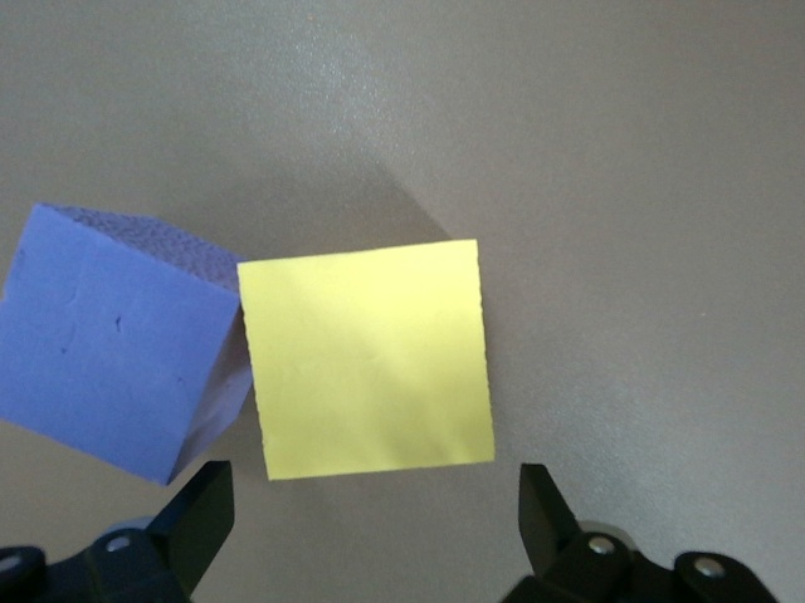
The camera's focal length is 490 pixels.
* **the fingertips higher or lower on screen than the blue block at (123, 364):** lower
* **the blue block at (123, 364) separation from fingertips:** 0.087 meters
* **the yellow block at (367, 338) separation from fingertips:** 0.065 meters
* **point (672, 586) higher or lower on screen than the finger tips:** lower
